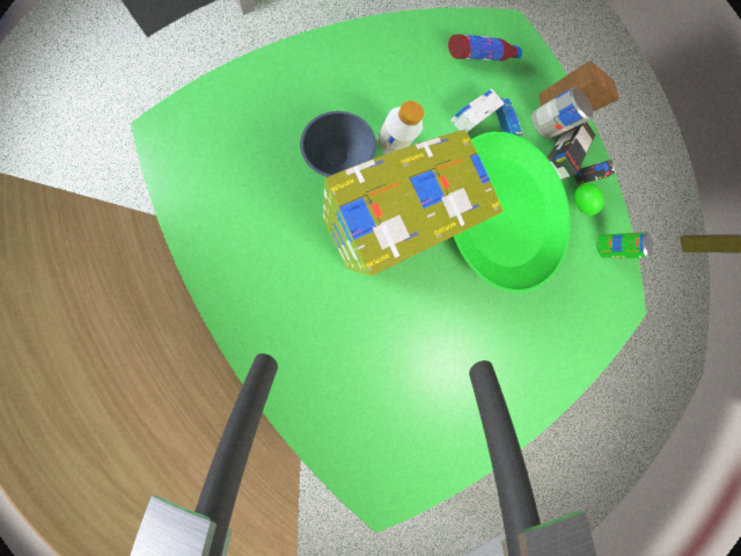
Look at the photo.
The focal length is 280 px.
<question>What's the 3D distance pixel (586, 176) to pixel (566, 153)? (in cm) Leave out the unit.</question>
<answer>11</answer>
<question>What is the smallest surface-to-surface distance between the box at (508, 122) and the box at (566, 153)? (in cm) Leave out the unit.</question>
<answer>7</answer>
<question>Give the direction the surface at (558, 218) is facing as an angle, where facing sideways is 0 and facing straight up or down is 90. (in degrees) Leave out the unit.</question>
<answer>55</answer>
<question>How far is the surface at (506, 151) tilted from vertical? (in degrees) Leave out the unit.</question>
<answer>58</answer>
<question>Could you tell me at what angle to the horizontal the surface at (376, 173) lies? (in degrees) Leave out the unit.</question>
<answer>0</answer>
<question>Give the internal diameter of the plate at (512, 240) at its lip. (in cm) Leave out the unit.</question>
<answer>26</answer>
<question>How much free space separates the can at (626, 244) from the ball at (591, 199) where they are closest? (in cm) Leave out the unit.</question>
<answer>7</answer>
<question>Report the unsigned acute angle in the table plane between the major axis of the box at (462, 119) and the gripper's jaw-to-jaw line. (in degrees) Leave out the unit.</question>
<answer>44</answer>
